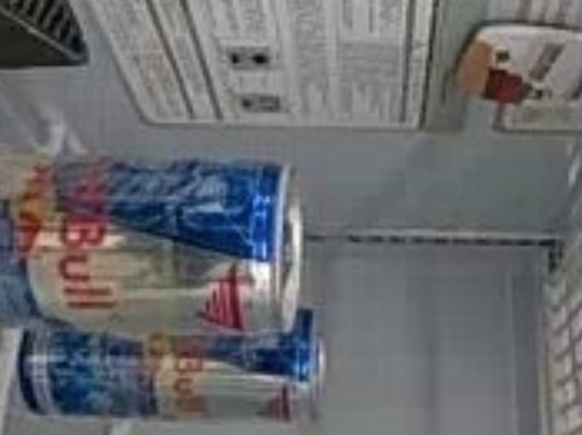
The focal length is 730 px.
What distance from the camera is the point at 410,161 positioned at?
39.7 cm

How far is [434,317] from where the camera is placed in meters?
0.50

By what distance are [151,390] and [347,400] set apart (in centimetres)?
19.8

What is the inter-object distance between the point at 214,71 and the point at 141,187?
0.15 metres

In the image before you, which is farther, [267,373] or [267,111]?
[267,111]

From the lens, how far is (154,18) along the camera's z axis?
313 mm

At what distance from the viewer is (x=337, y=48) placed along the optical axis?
0.32 meters

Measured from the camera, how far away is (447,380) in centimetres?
47.8

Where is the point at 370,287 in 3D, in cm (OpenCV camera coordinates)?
(5.7, 5.0, 50.9)

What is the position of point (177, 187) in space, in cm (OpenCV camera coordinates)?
(-3.0, -0.8, 19.9)

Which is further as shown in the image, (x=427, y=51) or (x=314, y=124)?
(x=314, y=124)

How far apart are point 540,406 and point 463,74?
253 millimetres

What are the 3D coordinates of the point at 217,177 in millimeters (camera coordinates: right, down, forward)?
(-19, -11, 201)

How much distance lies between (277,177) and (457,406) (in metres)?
0.32

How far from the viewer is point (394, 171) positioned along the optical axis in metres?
0.41

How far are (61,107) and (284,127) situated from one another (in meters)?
0.11

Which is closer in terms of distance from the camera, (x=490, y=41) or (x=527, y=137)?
(x=490, y=41)

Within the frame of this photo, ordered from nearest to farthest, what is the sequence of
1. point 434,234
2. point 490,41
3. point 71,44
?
point 71,44, point 490,41, point 434,234

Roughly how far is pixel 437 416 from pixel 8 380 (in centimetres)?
27.5

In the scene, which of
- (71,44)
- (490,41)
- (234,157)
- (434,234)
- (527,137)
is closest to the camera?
(71,44)

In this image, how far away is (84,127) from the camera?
0.39 meters

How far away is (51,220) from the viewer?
0.655ft

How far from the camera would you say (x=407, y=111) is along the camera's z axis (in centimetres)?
35.6
